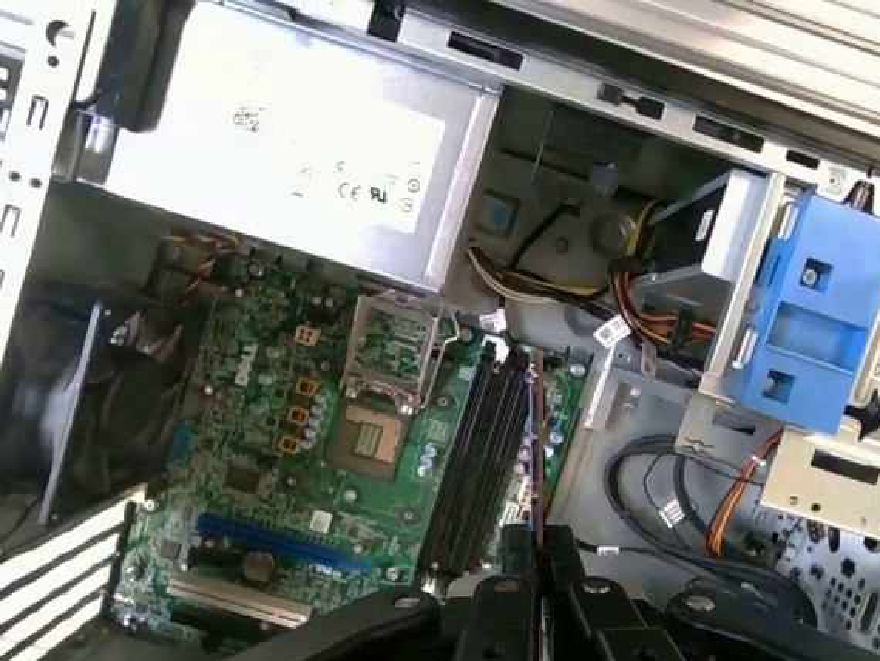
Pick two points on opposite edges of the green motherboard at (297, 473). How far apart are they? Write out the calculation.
True size ≈ 19.8 cm
Edges: (261, 592), (353, 291)
Size in pixels = √((353 - 261)² + (592 - 291)²) = 315 px
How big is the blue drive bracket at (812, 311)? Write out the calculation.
True size ≈ 8.1 cm
Edges: (777, 417), (847, 207)
Size in pixels = √((847 - 777)² + (417 - 207)²) = 221 px
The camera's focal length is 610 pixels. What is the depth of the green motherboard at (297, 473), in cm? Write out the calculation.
Depth = focal length × true size / size in pixels = 610 × 19.8 / 315 = 38.3 cm
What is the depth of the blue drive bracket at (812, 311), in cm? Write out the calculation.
Depth = focal length × true size / size in pixels = 610 × 8.1 / 221 = 22.4 cm
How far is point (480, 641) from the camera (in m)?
0.10
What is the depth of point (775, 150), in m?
0.22
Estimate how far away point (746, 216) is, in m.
0.23
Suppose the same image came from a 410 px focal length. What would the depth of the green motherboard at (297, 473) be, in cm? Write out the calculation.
Depth = focal length × true size / size in pixels = 410 × 19.8 / 315 = 25.8 cm
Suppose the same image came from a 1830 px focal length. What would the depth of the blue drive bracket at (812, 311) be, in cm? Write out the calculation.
Depth = focal length × true size / size in pixels = 1830 × 8.1 / 221 = 67.1 cm
